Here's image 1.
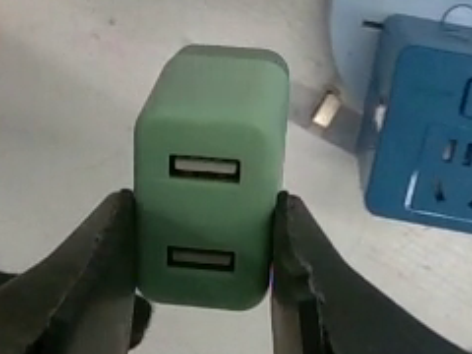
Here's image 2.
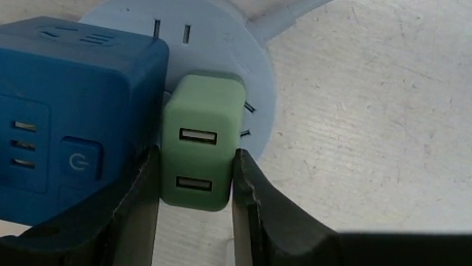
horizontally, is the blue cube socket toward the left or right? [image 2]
left
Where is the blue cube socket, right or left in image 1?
right
